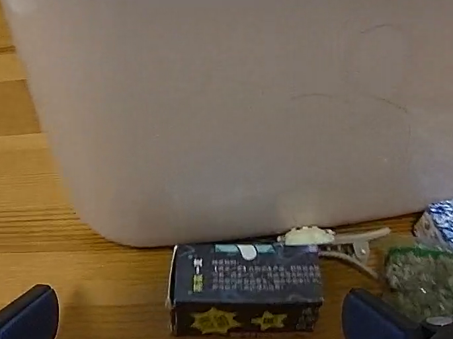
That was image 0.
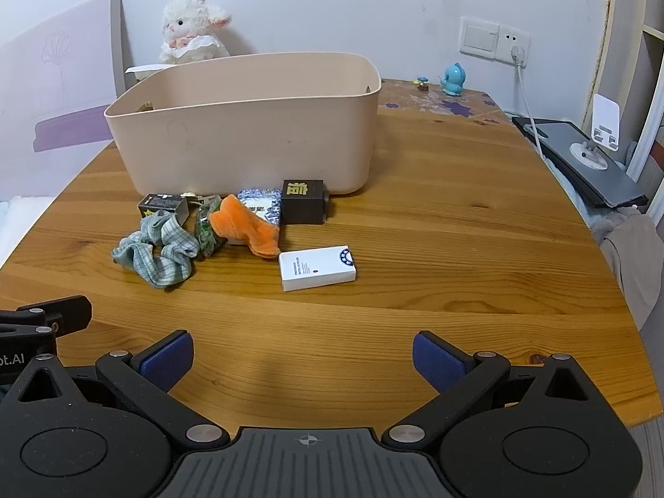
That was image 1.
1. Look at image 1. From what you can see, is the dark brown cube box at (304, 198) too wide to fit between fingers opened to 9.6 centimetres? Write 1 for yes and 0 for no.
0
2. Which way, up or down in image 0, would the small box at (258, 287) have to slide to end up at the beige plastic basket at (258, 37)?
up
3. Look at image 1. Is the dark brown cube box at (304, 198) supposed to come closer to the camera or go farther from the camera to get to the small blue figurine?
farther
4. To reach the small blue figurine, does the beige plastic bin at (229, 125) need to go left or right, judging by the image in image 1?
right
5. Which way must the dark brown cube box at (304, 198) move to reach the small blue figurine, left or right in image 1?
right
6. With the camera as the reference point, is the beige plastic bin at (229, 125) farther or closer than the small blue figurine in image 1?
closer
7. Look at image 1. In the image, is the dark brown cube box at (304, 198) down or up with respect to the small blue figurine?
down
